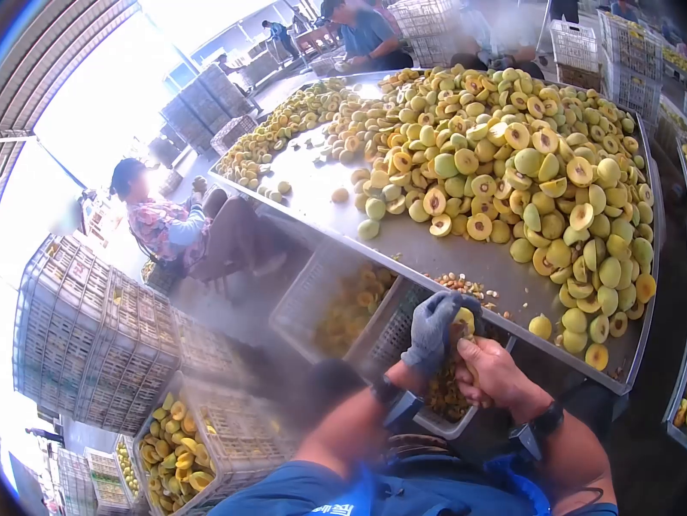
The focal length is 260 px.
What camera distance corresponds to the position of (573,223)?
364mm

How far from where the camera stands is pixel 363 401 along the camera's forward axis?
1.170ft

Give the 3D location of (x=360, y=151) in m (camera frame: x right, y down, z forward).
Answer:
(0.061, -0.395, 0.927)

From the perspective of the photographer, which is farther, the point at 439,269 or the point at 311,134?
the point at 311,134

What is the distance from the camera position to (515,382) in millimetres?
263

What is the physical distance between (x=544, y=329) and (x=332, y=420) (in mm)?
417

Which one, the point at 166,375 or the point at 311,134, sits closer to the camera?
the point at 166,375

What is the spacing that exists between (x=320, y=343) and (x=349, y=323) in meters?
0.169

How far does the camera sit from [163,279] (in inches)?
85.65

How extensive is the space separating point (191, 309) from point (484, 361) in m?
2.278

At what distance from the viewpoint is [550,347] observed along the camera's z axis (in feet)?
1.139

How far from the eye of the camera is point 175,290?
2015 mm

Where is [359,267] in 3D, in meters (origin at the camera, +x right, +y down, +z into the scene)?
(0.061, 0.035, 0.993)

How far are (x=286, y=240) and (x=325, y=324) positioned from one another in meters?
0.627

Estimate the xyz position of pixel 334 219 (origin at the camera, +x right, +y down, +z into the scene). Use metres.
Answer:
(-0.028, -0.120, 0.833)

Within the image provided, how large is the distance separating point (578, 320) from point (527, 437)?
0.961 feet

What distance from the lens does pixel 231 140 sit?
2056 mm

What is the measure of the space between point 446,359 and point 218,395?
2.274 ft

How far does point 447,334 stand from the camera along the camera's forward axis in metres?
0.351

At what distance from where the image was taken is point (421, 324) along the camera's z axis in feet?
1.207
